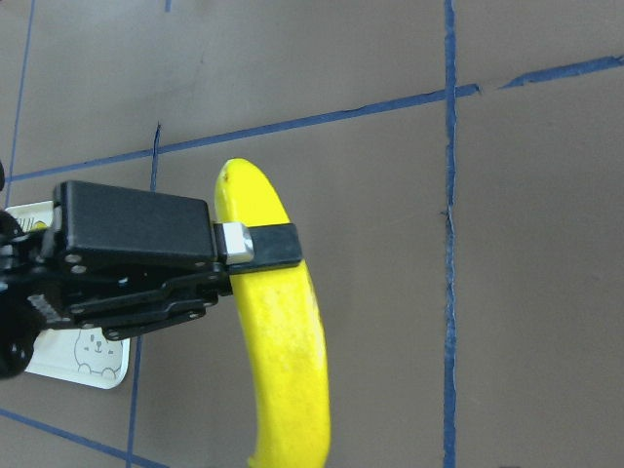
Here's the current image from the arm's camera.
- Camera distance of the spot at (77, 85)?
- 75.9cm
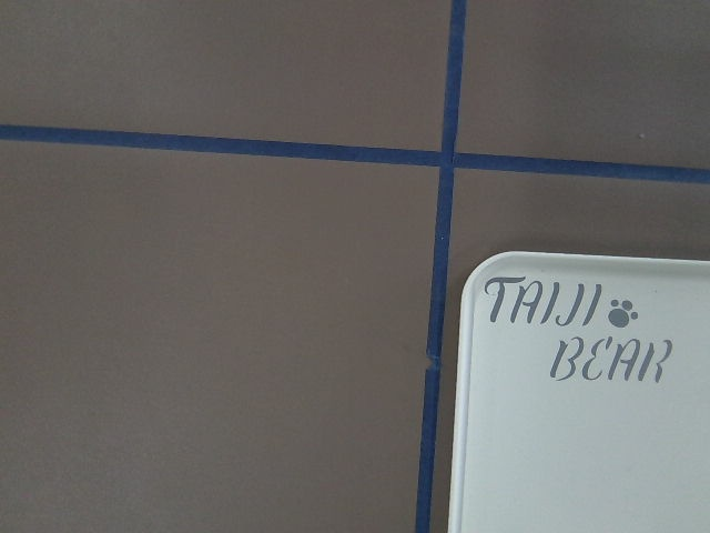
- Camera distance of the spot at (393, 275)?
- 34.6cm
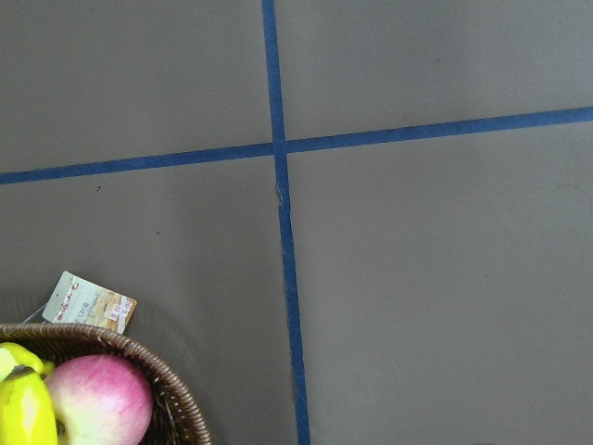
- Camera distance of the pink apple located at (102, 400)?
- 29.6cm
